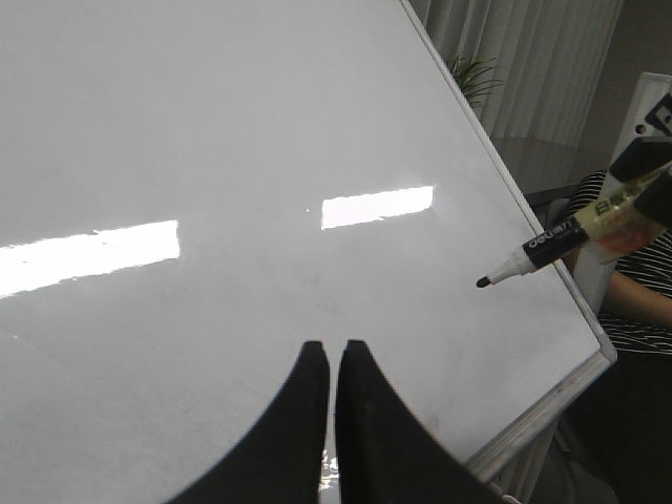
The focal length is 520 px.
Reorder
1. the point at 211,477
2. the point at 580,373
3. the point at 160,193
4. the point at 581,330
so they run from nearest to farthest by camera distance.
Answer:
1. the point at 211,477
2. the point at 160,193
3. the point at 580,373
4. the point at 581,330

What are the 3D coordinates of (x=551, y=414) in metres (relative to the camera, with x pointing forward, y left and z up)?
(0.446, -0.184, -0.156)

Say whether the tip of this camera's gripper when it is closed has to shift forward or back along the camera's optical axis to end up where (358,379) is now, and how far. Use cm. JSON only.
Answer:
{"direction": "back", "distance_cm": 2.3}

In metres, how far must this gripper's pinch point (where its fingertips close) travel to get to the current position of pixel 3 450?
0.176

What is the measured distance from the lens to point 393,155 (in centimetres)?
48.7

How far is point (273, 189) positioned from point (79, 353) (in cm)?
16.8

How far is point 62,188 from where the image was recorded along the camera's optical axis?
27.5 centimetres

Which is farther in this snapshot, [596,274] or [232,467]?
[596,274]

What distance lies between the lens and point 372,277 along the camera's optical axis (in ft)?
1.282

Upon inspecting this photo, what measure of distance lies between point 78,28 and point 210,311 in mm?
194

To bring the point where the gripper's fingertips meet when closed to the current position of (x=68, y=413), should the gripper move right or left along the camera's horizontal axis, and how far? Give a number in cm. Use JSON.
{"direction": "left", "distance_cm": 11.9}

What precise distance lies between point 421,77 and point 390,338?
0.348 meters

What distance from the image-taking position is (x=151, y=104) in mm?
334

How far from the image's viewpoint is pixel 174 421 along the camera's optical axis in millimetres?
257

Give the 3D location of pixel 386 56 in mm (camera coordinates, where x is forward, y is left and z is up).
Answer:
(573, -55, 193)

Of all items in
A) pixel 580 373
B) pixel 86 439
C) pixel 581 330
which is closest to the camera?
pixel 86 439

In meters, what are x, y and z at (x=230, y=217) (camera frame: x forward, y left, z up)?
(0.333, 0.068, 0.008)

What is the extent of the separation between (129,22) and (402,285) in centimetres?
27.1

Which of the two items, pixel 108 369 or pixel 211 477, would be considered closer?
pixel 211 477

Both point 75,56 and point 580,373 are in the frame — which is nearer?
point 75,56

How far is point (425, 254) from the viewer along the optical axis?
44.7 cm

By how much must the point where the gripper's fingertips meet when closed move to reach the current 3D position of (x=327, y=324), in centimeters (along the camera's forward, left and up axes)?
(22.6, 0.6, -2.9)

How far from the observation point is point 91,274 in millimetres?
265

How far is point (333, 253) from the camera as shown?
1.237 feet

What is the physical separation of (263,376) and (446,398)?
0.507 feet

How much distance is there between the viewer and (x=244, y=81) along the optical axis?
1.315 ft

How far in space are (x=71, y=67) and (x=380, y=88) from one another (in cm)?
30.3
